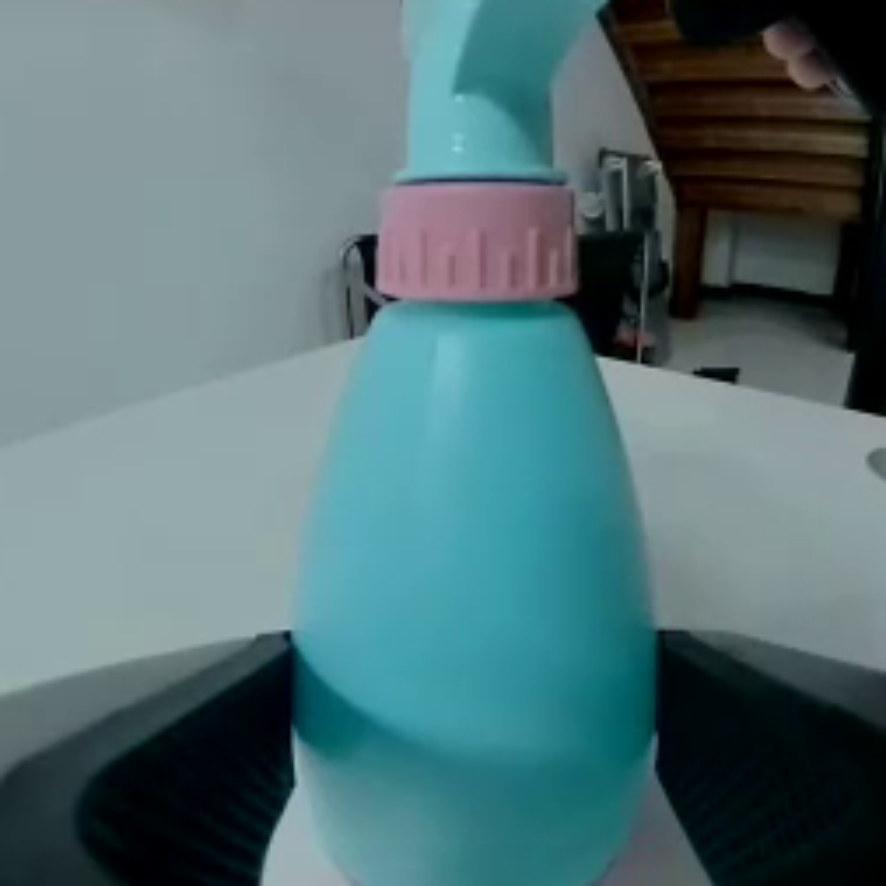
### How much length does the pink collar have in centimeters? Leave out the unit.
2.6

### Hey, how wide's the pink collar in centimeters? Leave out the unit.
1.5

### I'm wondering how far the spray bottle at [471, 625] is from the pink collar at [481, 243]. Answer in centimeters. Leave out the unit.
4.8

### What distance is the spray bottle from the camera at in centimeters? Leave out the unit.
6.3

